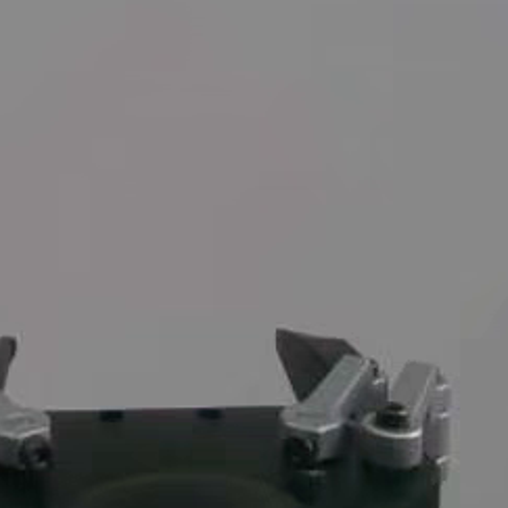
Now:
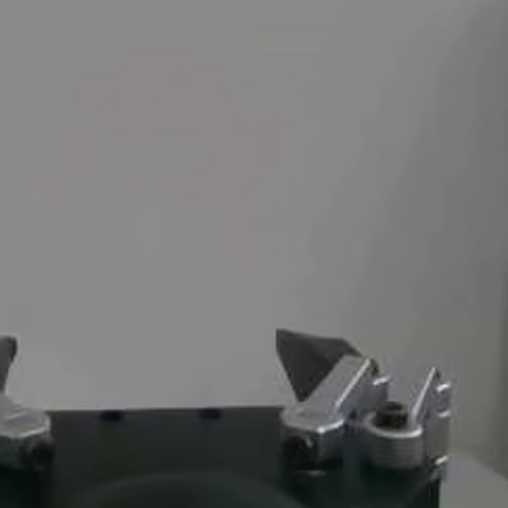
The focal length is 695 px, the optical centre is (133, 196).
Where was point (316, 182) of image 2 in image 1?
[493, 440]
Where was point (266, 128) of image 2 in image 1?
[426, 355]
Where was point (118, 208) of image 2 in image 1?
hidden
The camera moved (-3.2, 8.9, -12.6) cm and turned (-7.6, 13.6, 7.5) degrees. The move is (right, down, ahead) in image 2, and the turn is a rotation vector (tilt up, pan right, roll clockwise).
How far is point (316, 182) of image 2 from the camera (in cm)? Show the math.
In image 1: (493, 440)
Lens distortion: small
Without the rotation = (493, 440) rotated by (7.6, -13.6, -7.5) degrees = (315, 291)
Parallax in y = 291 - 182 = 109 px
Pixels from centre = 291 - 196 = 95 px
Depth = (focal length · move down - pixels from centre · move ahead) / parallax = (695 · 8.9 - 95 · (-12.6)) / 109 = (6185.5 - (-1197)) / 109 = 7382.5 / 109 = 67.7 cm
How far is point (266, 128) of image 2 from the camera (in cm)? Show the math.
In image 1: (426, 355)
Lens distortion: small
Without the rotation = (426, 355) rotated by (7.6, -13.6, -7.5) degrees = (254, 227)
Parallax in y = 227 - 128 = 99 px
Pixels from centre = 227 - 196 = 31 px
Depth = (focal length · move down - pixels from centre · move ahead) / parallax = (695 · 8.9 - 31 · (-12.6)) / 99 = (6185.5 - (-390.6)) / 99 = 6576.1 / 99 = 66.4 cm
